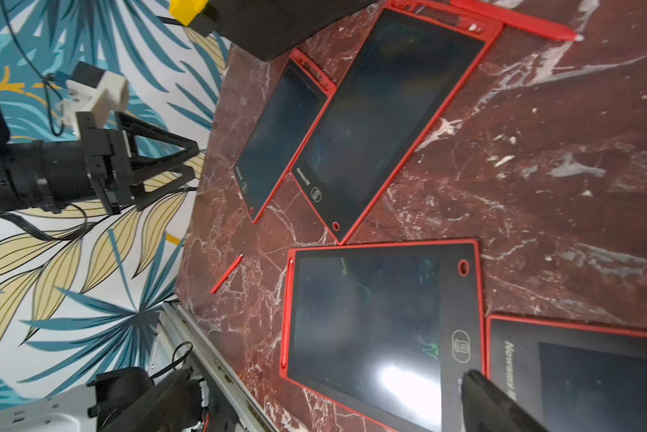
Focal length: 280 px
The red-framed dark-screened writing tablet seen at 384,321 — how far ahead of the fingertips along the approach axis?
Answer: roughly 0.123m
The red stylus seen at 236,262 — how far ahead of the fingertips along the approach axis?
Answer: roughly 0.318m
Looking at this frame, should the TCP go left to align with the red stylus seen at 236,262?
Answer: yes
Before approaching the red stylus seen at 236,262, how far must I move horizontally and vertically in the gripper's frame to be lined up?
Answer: 0.143m to the left, then 0.163m down
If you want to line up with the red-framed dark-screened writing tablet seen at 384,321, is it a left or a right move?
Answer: right
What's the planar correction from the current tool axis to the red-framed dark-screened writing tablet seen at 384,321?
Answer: 0.054m to the right, then 0.092m down
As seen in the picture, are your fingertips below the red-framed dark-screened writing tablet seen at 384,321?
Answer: yes
